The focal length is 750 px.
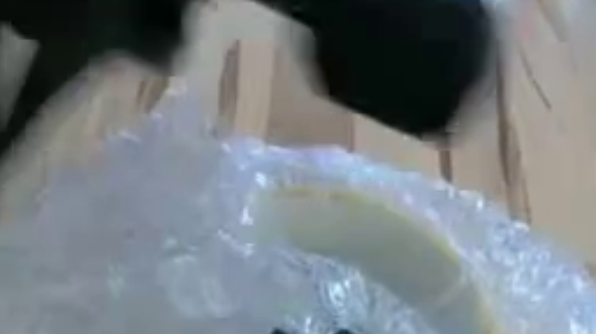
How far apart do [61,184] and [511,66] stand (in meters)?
0.264

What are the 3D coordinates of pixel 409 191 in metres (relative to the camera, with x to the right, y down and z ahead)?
(0.050, 0.012, 0.352)

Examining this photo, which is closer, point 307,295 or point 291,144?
point 307,295

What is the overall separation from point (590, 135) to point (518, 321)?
14.0 centimetres

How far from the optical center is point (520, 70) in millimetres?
442

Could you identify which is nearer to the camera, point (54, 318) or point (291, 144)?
point (54, 318)

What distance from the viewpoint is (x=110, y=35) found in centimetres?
15.6

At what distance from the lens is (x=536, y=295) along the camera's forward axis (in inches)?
13.08

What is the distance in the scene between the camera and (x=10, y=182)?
308 millimetres

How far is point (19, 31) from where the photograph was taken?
0.506 feet

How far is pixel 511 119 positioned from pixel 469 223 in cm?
9.0

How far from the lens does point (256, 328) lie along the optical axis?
0.934ft

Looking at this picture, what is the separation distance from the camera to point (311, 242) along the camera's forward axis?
0.316 metres

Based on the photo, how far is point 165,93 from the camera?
36.3cm

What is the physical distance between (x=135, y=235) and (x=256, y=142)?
8.1 cm

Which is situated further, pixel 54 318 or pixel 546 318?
pixel 546 318

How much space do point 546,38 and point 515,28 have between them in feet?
0.063

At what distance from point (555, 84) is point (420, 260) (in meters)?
0.172

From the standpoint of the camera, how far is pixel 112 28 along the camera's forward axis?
6.07 inches

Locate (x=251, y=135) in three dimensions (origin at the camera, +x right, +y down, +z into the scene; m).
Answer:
(-0.023, -0.014, 0.358)

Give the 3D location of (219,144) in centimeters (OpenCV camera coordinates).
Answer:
(-3.7, -1.0, 34.8)
